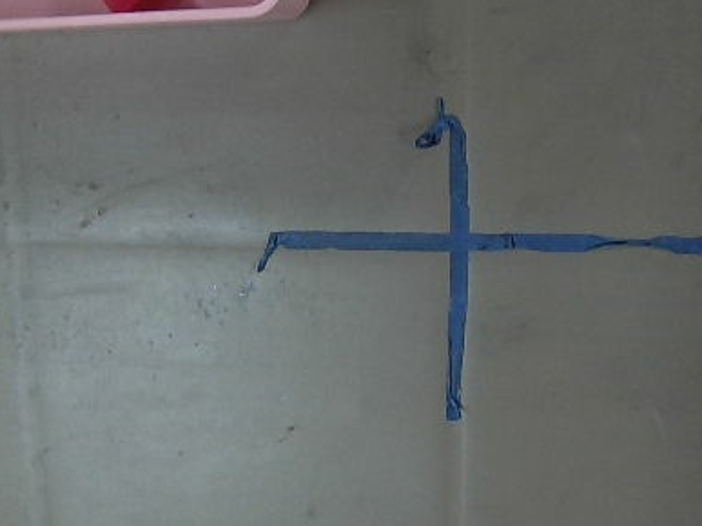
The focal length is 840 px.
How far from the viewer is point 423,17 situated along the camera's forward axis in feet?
1.422

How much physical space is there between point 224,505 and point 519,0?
0.327 m

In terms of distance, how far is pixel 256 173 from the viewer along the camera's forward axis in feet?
1.515

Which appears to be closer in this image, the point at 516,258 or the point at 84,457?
the point at 516,258

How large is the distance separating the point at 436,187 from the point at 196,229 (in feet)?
0.440

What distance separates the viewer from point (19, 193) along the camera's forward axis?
484 mm

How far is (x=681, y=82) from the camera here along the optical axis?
1.378 feet

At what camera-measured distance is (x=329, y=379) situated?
477 mm

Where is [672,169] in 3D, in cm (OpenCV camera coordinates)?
(16.7, -4.9, 42.8)

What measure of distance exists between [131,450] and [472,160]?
26.0 centimetres

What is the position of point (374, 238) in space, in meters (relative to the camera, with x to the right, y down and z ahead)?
(0.013, -0.013, 0.458)

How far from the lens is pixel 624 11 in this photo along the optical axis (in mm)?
418

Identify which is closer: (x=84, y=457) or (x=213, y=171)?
(x=213, y=171)

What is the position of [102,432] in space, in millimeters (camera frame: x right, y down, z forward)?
(-144, 99, 504)

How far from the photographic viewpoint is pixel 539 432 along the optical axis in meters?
0.464

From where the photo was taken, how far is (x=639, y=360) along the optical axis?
17.66 inches

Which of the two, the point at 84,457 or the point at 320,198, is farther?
the point at 84,457

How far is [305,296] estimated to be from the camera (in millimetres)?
470

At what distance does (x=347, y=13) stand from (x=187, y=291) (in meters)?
0.175

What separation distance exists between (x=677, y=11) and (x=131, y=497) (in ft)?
1.333

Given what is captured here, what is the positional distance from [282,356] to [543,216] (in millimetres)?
164
